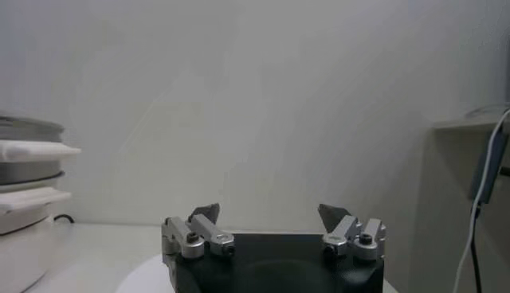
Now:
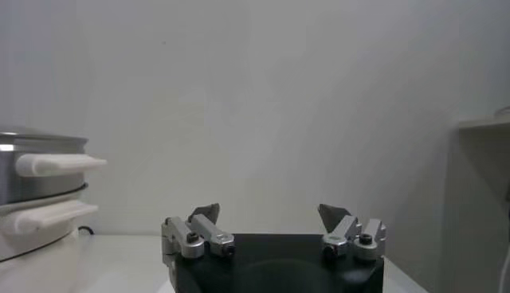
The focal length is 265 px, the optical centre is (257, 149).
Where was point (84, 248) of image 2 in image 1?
[62, 236]
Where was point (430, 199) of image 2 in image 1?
[405, 197]
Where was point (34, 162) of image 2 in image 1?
[5, 147]
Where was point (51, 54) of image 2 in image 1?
[33, 41]
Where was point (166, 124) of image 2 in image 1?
[150, 116]
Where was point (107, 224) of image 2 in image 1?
[88, 214]
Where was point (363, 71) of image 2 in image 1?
[345, 70]
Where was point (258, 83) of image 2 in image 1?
[242, 79]
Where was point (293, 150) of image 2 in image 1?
[274, 146]
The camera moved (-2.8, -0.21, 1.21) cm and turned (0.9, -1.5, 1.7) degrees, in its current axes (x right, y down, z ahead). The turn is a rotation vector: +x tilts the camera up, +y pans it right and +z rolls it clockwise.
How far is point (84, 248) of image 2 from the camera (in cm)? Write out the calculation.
Match in image 1: (62, 236)
Lens distortion: small
With the camera's turn undone = (62, 236) rotated by (-0.9, 1.5, -1.7) degrees = (74, 245)
Disparity in x = 74 - 84 = -10 px
Pixels from centre = 74 - 257 = -183 px
Depth = (focal length * move right - pixels from centre * move ahead) / disparity = (265 * (-2.8) - (-183) * 1.21) / (-10) = (-742 - (-221.43)) / (-10) = -520.57 / (-10) = 52.1 cm
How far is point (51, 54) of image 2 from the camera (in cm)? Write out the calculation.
Match in image 1: (33, 41)
Lens distortion: small
With the camera's turn undone = (33, 41) rotated by (-0.9, 1.5, -1.7) degrees = (43, 54)
Disparity in x = 43 - 51 = -8 px, too small to triangulate
Depth: about 63.6 cm
